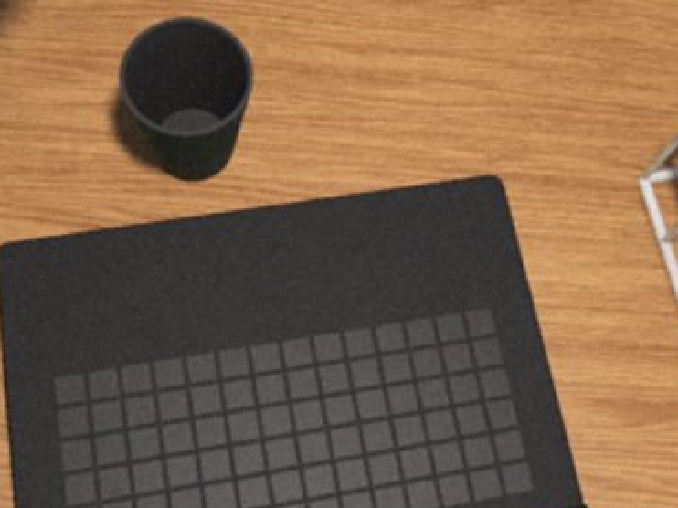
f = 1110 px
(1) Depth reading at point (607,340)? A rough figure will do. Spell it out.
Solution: seventy centimetres
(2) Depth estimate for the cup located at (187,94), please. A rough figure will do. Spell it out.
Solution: seventy-one centimetres
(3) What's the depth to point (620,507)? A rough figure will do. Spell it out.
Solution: sixty-seven centimetres
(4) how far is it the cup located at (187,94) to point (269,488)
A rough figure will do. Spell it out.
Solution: twenty-five centimetres
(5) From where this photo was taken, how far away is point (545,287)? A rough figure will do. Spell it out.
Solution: seventy-one centimetres
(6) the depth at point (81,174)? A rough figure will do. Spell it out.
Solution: seventy centimetres
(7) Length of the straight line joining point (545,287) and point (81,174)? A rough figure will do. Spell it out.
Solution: thirty centimetres
